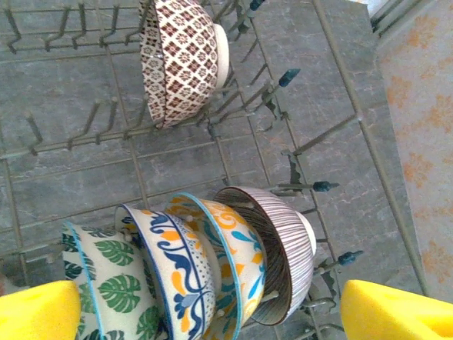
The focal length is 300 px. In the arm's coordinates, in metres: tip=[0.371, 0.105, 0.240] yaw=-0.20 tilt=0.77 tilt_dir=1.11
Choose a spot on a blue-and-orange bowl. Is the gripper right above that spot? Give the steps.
Blue-and-orange bowl: pixel (176, 269)
Going straight down, the gripper lands at: (175, 283)
Error right in the image ~ 0.001 m
Error up in the image ~ 0.007 m
Image right, in the arm's axes = (cos(yaw), sin(yaw)) = (cos(-0.20), sin(-0.20)) = (0.980, -0.199)
Image up, in the arm's axes = (-sin(yaw), cos(yaw)) = (0.199, 0.980)
Move = error right * image right + error up * image up = 0.001 * (0.980, -0.199) + 0.007 * (0.199, 0.980) = (0.002, 0.007) m
Goal = tip + move = (0.371, 0.105) + (0.002, 0.007) = (0.373, 0.112) m
Length of the move = sqrt(0.002**2 + 0.007**2) = 0.007 m
Lined up (within 0.02 m)? 0.007 < 0.02, so yes
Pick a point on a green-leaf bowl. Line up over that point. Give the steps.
Green-leaf bowl: pixel (107, 300)
Going straight down, the gripper lands at: (175, 283)
Error right in the image ~ -0.037 m
Error up in the image ~ -0.010 m
Image right, in the arm's axes = (cos(yaw), sin(yaw)) = (cos(-0.20), sin(-0.20)) = (0.980, -0.199)
Image up, in the arm's axes = (-sin(yaw), cos(yaw)) = (0.199, 0.980)
Move = error right * image right + error up * image up = -0.037 * (0.980, -0.199) + (-0.010) * (0.199, 0.980) = (-0.038, -0.002) m
Goal = tip + move = (0.371, 0.105) + (-0.038, -0.002) = (0.333, 0.103) m
Length of the move = sqrt((-0.038)**2 + (-0.002)**2) = 0.038 m
Lined up before the move (within 0.02 m)? 0.038 >= 0.02, so no
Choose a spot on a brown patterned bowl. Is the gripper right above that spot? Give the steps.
Brown patterned bowl: pixel (184, 58)
Going straight down, the gripper lands at: (175, 283)
Error right in the image ~ 0.001 m
Error up in the image ~ 0.150 m
Image right, in the arm's axes = (cos(yaw), sin(yaw)) = (cos(-0.20), sin(-0.20)) = (0.980, -0.199)
Image up, in the arm's axes = (-sin(yaw), cos(yaw)) = (0.199, 0.980)
Move = error right * image right + error up * image up = 0.001 * (0.980, -0.199) + 0.150 * (0.199, 0.980) = (0.031, 0.147) m
Goal = tip + move = (0.371, 0.105) + (0.031, 0.147) = (0.402, 0.252) m
Length of the move = sqrt(0.031**2 + 0.147**2) = 0.150 m
Lined up (within 0.02 m)? 0.150 >= 0.02, so no
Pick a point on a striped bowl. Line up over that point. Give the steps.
Striped bowl: pixel (288, 242)
Going straight down, the gripper lands at: (175, 283)
Error right in the image ~ 0.075 m
Error up in the image ~ 0.024 m
Image right, in the arm's axes = (cos(yaw), sin(yaw)) = (cos(-0.20), sin(-0.20)) = (0.980, -0.199)
Image up, in the arm's axes = (-sin(yaw), cos(yaw)) = (0.199, 0.980)
Move = error right * image right + error up * image up = 0.075 * (0.980, -0.199) + 0.024 * (0.199, 0.980) = (0.078, 0.009) m
Goal = tip + move = (0.371, 0.105) + (0.078, 0.009) = (0.449, 0.114) m
Length of the move = sqrt(0.078**2 + 0.009**2) = 0.079 m
Lined up before the move (within 0.02 m)? 0.079 >= 0.02, so no
